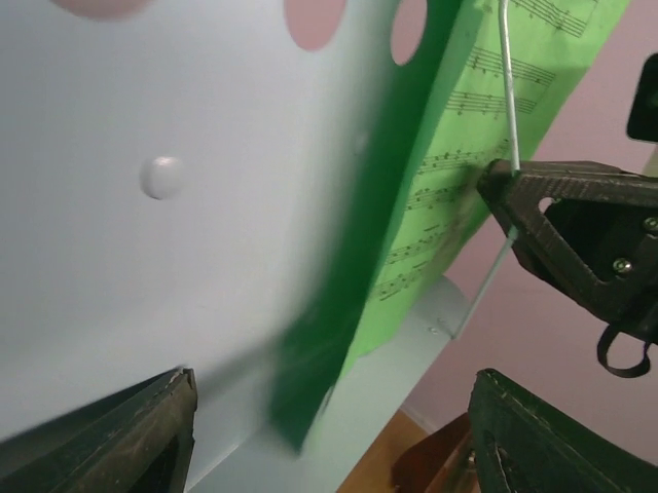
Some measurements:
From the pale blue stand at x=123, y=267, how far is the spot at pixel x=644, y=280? 20.6 centimetres
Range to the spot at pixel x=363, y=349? 20.5 centimetres
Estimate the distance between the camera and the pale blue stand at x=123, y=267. 7.1 centimetres
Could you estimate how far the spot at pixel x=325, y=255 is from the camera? 12.7 centimetres
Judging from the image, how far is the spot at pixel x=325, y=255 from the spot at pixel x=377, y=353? 10.2 centimetres
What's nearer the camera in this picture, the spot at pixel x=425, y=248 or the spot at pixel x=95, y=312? the spot at pixel x=95, y=312
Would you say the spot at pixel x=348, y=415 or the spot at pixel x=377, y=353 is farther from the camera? the spot at pixel x=377, y=353
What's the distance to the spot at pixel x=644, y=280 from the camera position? 17.7 centimetres
